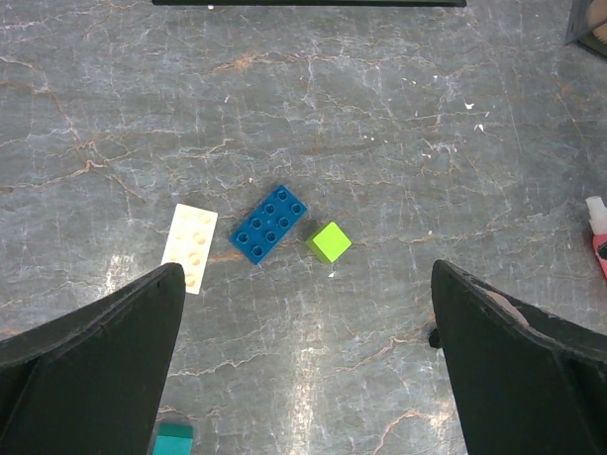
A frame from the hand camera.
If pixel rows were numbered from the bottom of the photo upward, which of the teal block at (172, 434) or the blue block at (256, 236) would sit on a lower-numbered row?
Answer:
The teal block.
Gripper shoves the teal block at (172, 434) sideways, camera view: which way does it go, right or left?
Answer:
Left.
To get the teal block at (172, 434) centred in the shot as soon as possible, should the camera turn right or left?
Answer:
Left.
